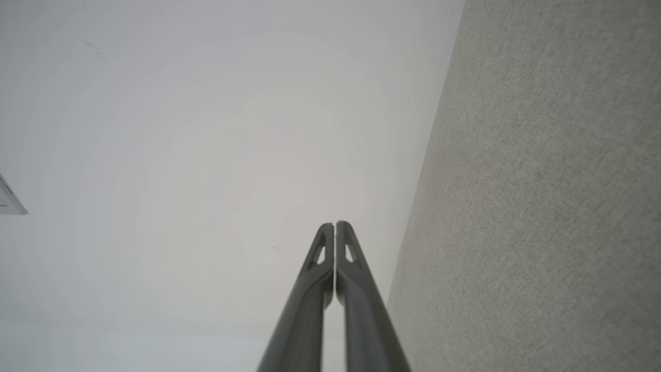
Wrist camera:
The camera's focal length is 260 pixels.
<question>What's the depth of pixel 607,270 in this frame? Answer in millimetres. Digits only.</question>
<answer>122</answer>
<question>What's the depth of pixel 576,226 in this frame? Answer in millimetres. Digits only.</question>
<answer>139</answer>
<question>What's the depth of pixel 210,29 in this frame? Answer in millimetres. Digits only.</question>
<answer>432</answer>
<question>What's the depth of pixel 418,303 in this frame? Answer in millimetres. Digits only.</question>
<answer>382</answer>
